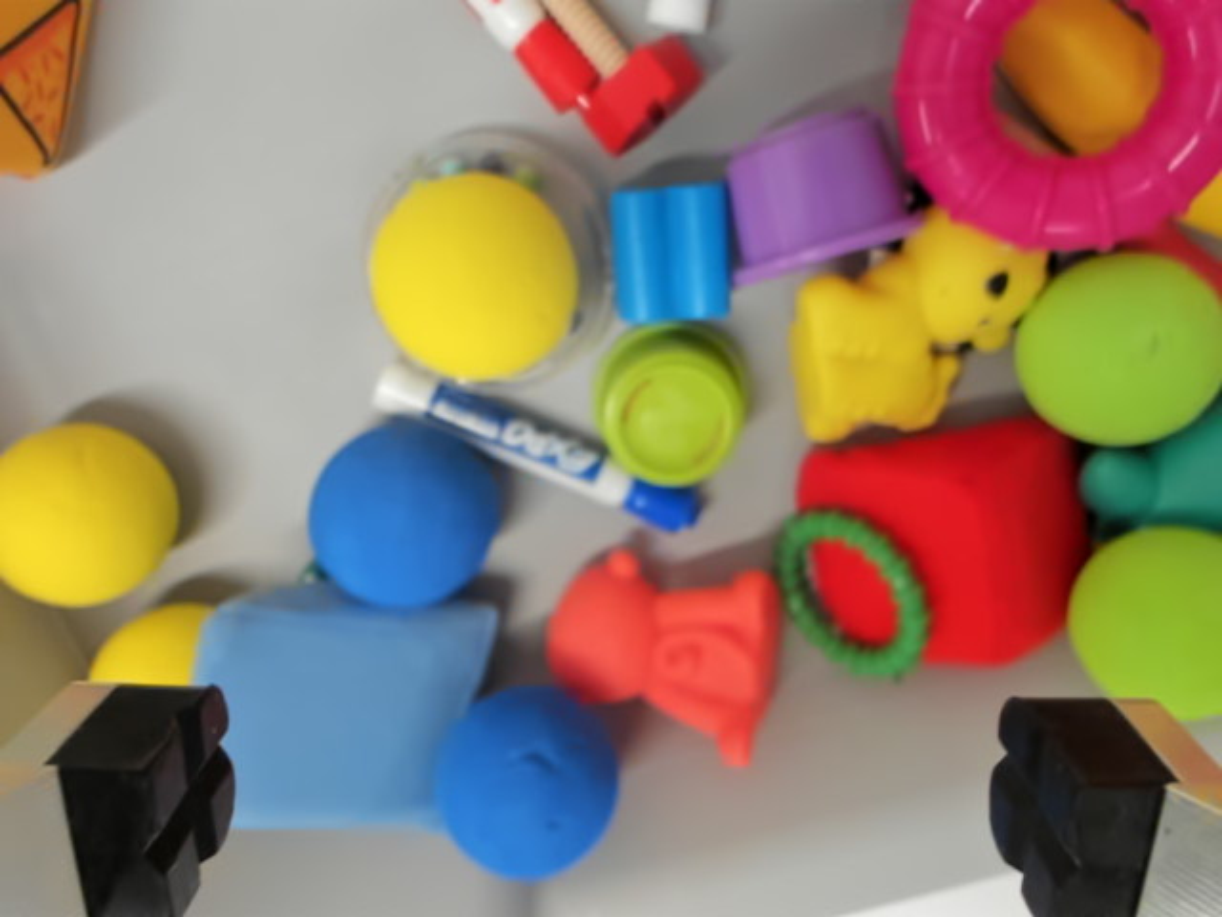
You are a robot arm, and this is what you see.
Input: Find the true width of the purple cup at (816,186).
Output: 1.8 in
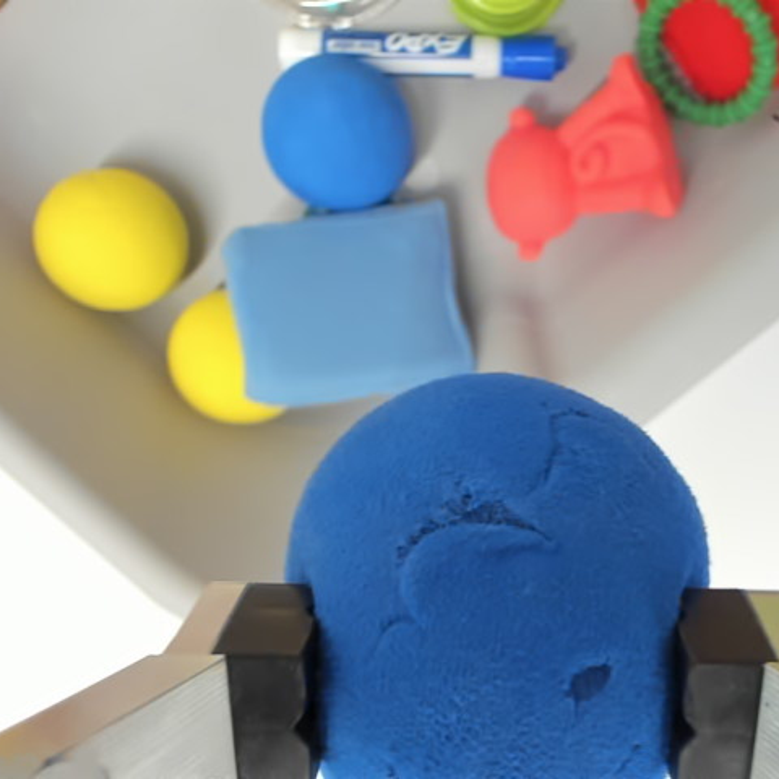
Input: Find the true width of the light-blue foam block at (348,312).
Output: 3.7 in
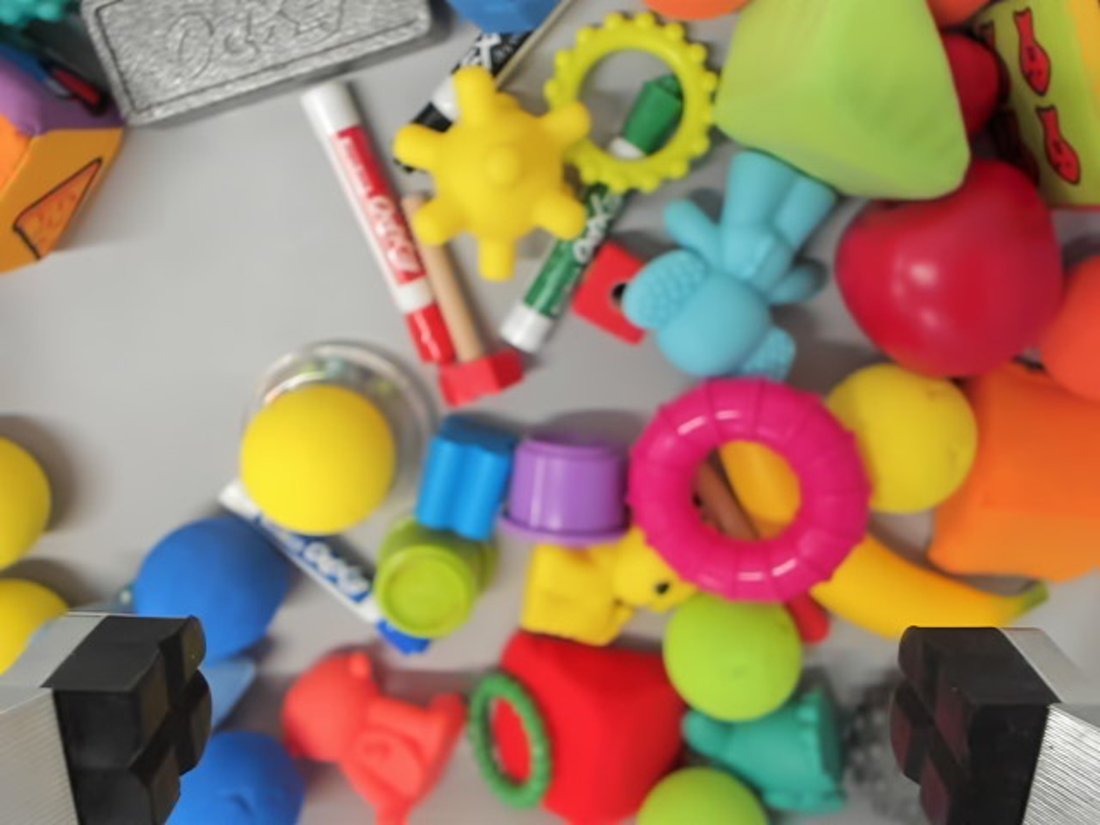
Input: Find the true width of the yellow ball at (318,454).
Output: 2.4 in
